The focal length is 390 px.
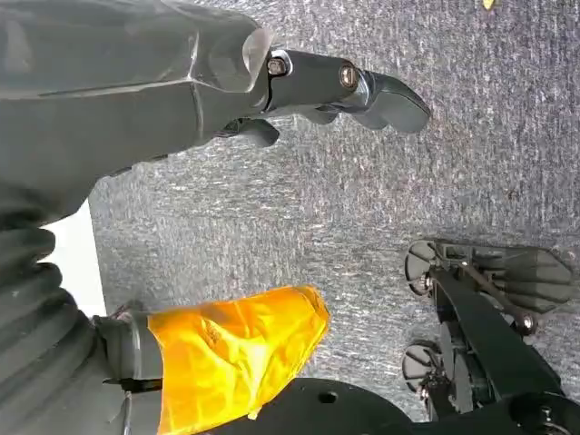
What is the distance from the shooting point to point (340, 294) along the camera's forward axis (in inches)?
29.10

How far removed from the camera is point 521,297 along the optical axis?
1.714ft

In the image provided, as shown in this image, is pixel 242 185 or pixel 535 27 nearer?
pixel 535 27

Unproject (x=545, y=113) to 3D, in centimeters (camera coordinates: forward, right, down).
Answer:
(48.4, 34.0, -13.9)

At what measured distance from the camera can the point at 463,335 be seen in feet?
1.138

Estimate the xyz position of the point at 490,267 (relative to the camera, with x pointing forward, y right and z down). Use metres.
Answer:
(0.541, 0.293, 0.073)

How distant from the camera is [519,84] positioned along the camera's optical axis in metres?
0.498

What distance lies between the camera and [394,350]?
2.261 feet

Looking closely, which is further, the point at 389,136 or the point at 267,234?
the point at 267,234

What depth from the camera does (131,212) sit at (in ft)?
3.648

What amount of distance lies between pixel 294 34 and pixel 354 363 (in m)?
0.629

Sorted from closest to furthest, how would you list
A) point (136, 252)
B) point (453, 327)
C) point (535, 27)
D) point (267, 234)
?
point (453, 327) < point (535, 27) < point (267, 234) < point (136, 252)

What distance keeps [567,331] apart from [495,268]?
13.1 centimetres

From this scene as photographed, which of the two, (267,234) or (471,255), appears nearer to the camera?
(471,255)

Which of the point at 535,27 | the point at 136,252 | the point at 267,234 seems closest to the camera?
the point at 535,27

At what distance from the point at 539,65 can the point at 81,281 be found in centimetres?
133.0

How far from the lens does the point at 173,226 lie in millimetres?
1009

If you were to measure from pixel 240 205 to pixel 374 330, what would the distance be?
380 millimetres

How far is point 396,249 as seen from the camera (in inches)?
25.64

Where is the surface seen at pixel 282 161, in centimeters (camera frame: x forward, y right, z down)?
(76.7, -1.2, -11.0)

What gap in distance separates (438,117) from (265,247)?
17.27 inches

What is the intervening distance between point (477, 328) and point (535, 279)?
244mm

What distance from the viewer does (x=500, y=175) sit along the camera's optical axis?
0.530 meters
